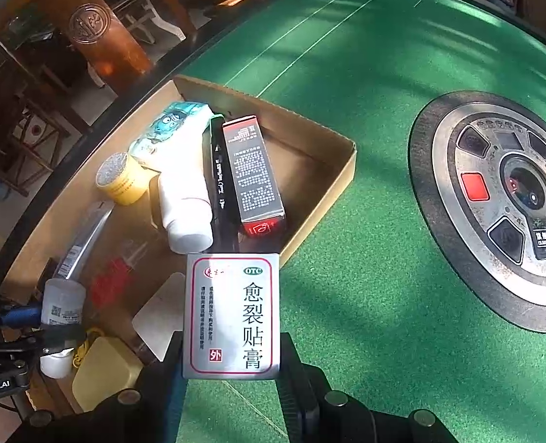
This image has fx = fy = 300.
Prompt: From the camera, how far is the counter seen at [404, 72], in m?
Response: 0.268

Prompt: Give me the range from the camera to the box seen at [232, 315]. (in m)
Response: 0.097

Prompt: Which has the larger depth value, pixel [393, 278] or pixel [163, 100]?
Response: pixel [163, 100]

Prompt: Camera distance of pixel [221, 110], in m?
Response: 0.265

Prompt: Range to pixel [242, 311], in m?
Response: 0.098

